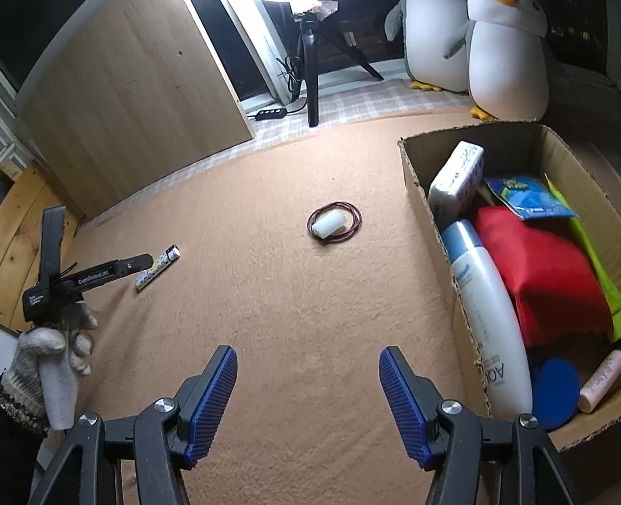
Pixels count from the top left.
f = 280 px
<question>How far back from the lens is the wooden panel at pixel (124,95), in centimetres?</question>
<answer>37.4 centimetres</answer>
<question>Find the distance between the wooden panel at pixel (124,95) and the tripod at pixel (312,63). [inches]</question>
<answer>13.5 inches</answer>
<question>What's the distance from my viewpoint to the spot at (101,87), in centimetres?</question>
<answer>35.2 centimetres</answer>
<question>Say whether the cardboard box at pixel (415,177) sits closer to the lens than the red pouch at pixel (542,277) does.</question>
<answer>Nope</answer>
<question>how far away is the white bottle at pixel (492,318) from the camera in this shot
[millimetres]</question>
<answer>137 millimetres</answer>
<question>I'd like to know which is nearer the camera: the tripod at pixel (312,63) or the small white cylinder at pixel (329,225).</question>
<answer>The small white cylinder</answer>
